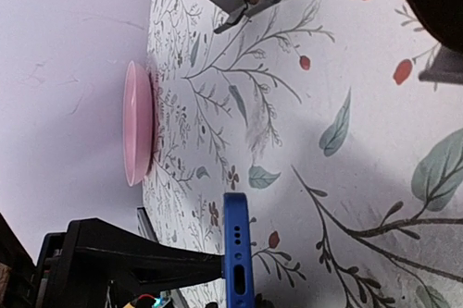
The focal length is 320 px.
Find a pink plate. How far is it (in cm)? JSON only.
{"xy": [138, 117], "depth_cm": 39.6}
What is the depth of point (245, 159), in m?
0.176
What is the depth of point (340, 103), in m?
0.107
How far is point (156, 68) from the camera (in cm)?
41.7
